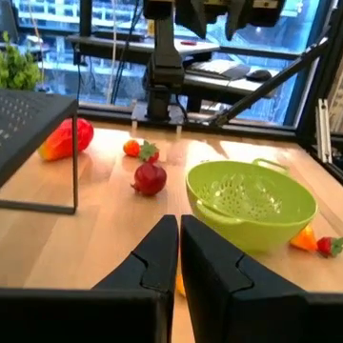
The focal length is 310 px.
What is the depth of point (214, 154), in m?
0.64
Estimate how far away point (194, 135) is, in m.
0.74
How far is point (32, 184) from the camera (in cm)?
46.2
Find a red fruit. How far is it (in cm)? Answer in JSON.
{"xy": [149, 178], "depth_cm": 44.8}
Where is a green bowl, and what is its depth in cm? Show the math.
Location: (251, 199)
Opposite edges: (196, 165), (296, 235)
Apparent span = √((296 - 196)² + (235 - 165)²) = 122 px
Real span ≈ 14.8 cm
Distance = focal length · real span / apparent span = 310 · 14.8 / 122 = 37.6 cm
